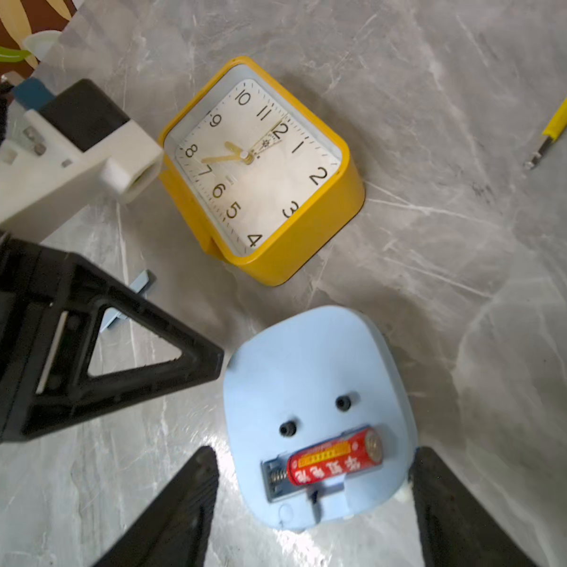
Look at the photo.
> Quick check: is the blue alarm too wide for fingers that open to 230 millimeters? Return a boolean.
false
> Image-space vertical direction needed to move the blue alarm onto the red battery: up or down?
down
